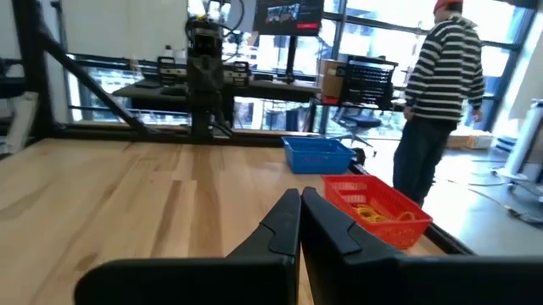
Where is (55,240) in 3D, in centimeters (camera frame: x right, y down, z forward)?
(-27.2, 10.7, 33.5)

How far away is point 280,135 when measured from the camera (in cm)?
84.4

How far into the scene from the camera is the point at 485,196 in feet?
9.098

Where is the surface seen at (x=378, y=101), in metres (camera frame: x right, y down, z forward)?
(0.893, -0.455, 2.426)

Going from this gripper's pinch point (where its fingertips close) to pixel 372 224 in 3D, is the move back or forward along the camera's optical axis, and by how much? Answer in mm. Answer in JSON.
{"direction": "forward", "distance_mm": 242}

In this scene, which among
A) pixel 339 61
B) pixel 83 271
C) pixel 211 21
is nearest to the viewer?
pixel 83 271

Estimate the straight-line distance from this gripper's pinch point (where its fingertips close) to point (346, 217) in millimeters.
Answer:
32

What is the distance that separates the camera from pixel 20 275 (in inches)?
11.11

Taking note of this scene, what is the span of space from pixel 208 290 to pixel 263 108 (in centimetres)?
339.7

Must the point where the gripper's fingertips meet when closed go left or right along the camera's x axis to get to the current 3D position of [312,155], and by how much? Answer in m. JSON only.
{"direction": "right", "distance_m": 0.067}

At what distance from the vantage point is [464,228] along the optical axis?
7.102ft

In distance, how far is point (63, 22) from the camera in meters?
2.670

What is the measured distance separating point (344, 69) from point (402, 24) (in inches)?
76.66

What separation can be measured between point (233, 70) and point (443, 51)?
1382 millimetres

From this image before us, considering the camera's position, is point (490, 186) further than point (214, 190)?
Yes

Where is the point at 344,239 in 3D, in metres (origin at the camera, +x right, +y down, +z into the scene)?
(0.016, 0.020, 0.065)

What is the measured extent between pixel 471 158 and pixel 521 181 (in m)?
1.047

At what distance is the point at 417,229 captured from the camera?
374mm

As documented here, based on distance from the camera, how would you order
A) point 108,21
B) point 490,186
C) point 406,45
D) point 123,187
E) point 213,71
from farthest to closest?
point 406,45, point 490,186, point 108,21, point 213,71, point 123,187

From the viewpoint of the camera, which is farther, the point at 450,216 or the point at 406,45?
the point at 406,45

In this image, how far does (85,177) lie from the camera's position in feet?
1.618

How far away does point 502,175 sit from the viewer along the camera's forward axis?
10.716 ft

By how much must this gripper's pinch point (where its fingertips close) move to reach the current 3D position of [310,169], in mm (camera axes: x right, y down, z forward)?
(65, 20, 515)

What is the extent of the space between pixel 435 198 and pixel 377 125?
4.357 ft

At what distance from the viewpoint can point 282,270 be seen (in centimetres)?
3.4

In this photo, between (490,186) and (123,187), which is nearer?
(123,187)

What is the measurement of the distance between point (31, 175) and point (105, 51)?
113.74 inches
